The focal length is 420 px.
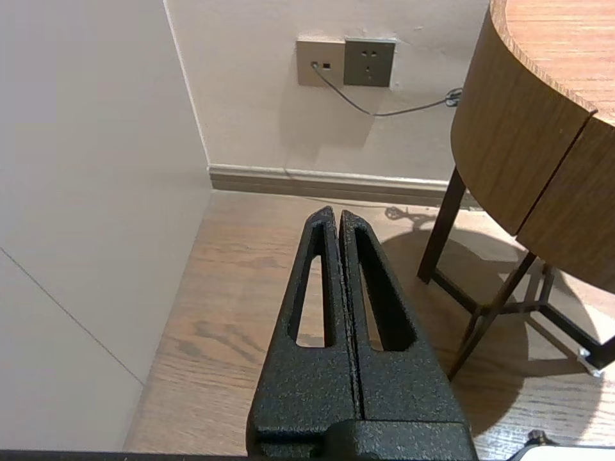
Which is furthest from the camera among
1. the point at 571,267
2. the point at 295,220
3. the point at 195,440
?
the point at 295,220

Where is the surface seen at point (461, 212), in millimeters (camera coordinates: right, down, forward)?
(359, -41, 974)

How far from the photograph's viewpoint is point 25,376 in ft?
1.511

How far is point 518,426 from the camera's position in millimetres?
674

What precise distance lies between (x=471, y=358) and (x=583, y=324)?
0.224m

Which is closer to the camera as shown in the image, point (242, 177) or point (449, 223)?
point (449, 223)

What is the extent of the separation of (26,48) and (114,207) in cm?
24.0

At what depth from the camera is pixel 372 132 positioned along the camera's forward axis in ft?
2.718

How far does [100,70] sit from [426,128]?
0.562 metres

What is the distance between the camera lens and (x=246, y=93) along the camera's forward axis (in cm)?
79.9

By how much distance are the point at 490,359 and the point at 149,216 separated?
2.148ft

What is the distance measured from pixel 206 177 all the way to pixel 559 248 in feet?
2.465

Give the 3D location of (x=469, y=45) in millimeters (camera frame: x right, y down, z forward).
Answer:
(259, -297, 670)

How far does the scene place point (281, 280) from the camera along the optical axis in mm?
868

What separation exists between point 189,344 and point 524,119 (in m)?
0.667

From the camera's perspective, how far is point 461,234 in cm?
93.7

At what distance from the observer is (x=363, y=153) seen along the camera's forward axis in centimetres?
87.3

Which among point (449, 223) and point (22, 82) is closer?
point (22, 82)

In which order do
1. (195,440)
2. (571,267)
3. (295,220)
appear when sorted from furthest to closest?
(295,220) → (195,440) → (571,267)

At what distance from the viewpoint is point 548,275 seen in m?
0.817

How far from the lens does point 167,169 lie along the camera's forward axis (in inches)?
29.81

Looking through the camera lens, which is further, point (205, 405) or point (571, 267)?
point (205, 405)

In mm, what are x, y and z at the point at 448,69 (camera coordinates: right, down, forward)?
(237, -272, 705)
